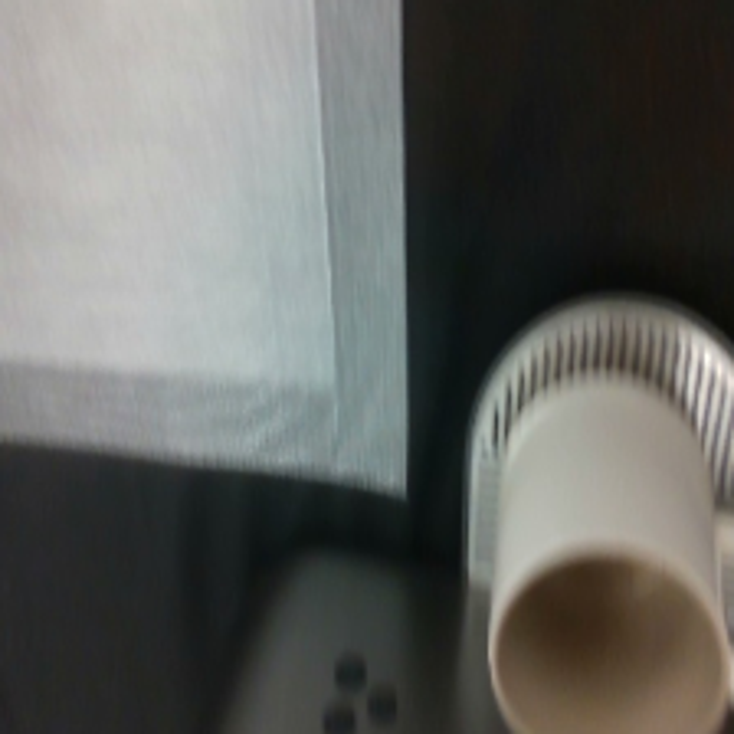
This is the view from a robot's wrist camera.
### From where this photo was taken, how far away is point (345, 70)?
Its depth is about 38.5cm.

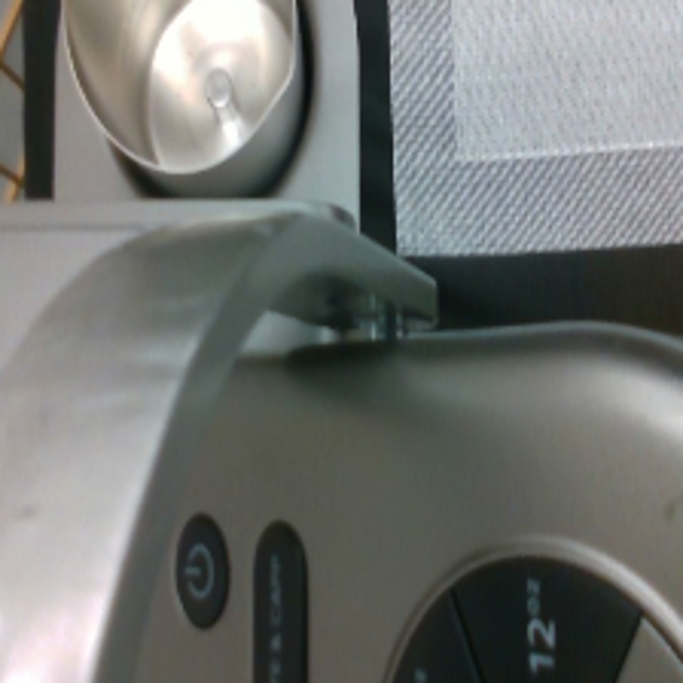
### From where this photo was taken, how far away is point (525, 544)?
Its depth is about 11.8cm.

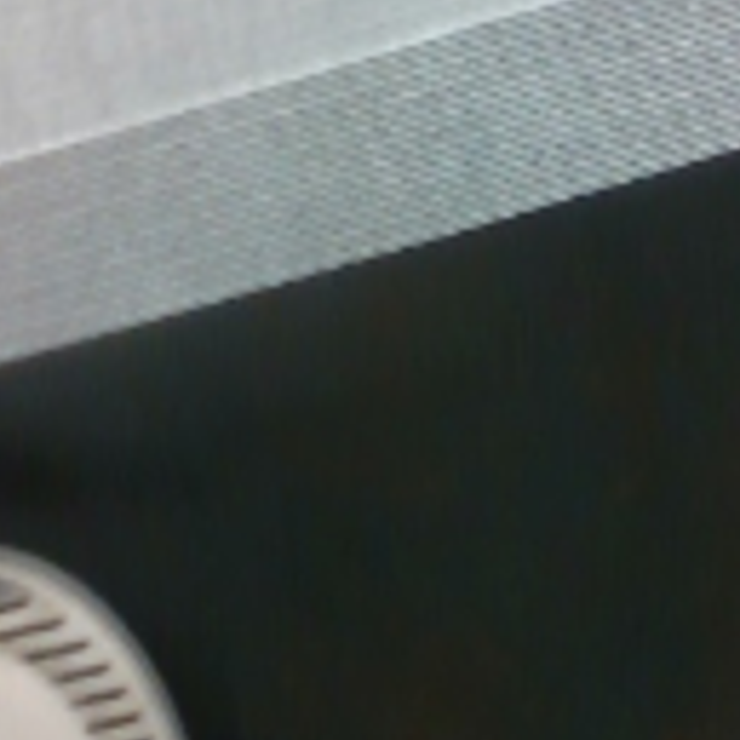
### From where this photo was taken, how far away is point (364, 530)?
Its depth is about 45.4cm.

